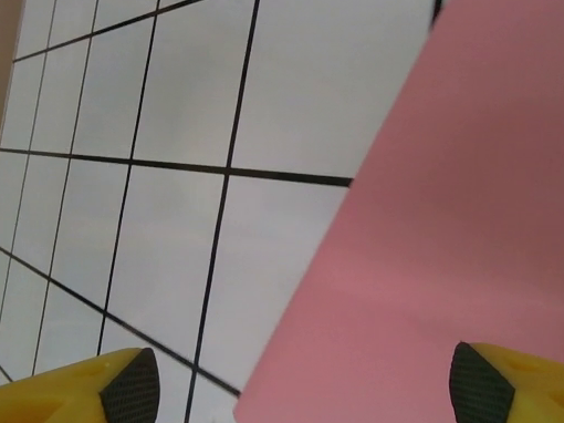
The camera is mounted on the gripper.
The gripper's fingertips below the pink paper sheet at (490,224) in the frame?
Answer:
Yes.
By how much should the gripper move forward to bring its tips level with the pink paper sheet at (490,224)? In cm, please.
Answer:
Around 5 centimeters.
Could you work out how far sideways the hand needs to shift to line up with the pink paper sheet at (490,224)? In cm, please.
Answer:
Right: 6 centimeters.
